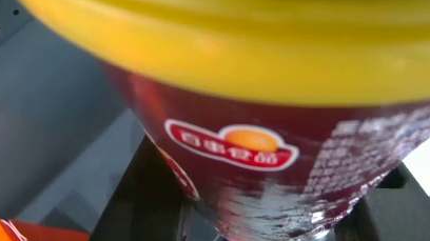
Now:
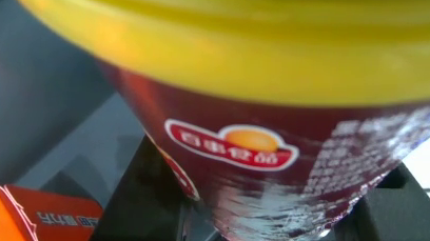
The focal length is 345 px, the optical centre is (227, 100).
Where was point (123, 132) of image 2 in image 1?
[114, 170]
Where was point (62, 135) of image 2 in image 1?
[55, 173]
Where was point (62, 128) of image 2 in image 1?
[55, 167]
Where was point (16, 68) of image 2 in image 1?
[9, 113]
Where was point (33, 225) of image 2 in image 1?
out of view
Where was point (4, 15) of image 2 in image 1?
out of view
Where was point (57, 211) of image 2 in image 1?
out of view
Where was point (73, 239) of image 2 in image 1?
out of view
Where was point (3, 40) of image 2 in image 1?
out of view
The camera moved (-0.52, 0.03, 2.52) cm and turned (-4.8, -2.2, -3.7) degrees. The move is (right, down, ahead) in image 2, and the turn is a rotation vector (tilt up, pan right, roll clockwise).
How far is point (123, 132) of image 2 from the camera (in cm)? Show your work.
In image 1: (114, 170)
Lens distortion: small
With the camera's turn undone = (114, 170) rotated by (4.8, 2.2, 3.7) degrees = (127, 133)
Parallax in x = 127 - 123 = 4 px, too small to triangulate
Depth by eye ≈ 26.5 cm
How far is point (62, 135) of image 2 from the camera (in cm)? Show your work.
In image 1: (55, 173)
Lens distortion: small
With the camera's turn undone = (55, 173) rotated by (4.8, 2.2, 3.7) degrees = (70, 132)
Parallax in x = 70 - 62 = 8 px, too small to triangulate
Depth by eye ≈ 26.7 cm
